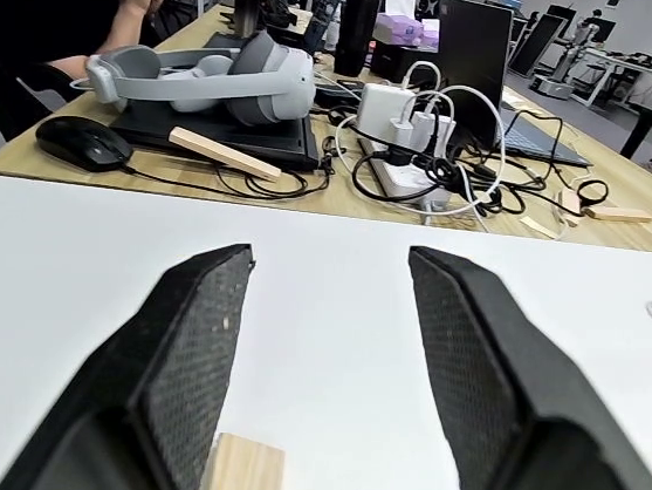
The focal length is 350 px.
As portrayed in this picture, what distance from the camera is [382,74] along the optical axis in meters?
1.08

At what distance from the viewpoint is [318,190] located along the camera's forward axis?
0.47 m

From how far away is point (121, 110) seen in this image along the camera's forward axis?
49.6 centimetres

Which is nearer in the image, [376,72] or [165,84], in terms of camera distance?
[165,84]

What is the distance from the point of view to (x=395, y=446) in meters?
0.23

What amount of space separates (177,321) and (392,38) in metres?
1.14

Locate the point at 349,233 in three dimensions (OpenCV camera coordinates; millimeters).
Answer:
(26, -13, 396)

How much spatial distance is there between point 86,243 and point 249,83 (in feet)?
0.91

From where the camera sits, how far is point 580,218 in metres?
0.57

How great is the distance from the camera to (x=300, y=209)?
1.399 feet

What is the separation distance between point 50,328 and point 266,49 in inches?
16.50

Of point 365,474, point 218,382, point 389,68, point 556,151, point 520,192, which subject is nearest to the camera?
point 218,382

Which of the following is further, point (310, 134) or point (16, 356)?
point (310, 134)

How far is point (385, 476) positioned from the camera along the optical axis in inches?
8.31

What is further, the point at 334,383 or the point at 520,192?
the point at 520,192

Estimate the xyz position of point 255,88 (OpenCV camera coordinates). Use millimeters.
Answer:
(-91, -202, 461)

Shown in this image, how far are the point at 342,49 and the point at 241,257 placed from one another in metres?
1.04

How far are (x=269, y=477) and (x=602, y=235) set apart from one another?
58.6 cm

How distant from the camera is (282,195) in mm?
433

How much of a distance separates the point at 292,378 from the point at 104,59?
19.03 inches

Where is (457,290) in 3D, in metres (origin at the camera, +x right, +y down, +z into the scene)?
(0.026, 0.009, 0.069)

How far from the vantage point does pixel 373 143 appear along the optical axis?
0.56 metres

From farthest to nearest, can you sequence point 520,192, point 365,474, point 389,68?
point 389,68, point 520,192, point 365,474
